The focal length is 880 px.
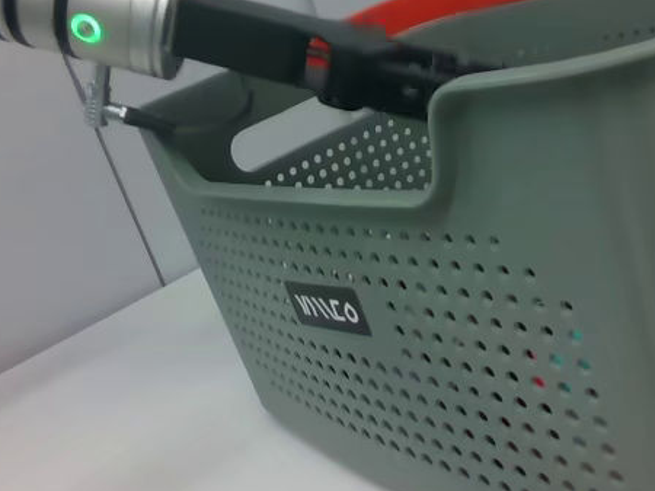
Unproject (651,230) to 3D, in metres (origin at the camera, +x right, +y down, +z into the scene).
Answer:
(0.086, -0.004, 0.236)

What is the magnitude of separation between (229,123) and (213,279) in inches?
4.18

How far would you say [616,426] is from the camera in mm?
278

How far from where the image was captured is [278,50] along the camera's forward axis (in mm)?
379

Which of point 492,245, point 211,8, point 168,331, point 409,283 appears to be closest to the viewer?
point 492,245

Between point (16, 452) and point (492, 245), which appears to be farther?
point (16, 452)

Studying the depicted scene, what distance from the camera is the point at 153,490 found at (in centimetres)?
50.1

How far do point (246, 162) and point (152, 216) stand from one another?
0.352 feet

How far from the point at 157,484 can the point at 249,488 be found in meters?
0.065

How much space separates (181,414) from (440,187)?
1.154 ft

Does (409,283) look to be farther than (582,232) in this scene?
Yes

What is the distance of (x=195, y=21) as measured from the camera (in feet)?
1.239

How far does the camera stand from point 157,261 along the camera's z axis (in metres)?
0.838

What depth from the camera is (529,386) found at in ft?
0.980

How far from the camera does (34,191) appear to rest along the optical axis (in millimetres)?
773

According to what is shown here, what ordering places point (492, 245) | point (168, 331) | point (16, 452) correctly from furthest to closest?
point (168, 331) > point (16, 452) > point (492, 245)

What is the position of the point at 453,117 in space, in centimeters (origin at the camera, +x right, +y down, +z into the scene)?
(3.6, -3.7, 25.4)

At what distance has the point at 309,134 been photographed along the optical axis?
0.895 meters

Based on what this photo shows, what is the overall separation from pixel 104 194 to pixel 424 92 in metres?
0.493

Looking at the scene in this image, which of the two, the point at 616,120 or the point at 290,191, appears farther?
the point at 290,191

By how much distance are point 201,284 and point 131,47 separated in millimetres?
445

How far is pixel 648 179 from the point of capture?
229 millimetres

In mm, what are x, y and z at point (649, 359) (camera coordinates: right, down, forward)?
(92, 32, 257)
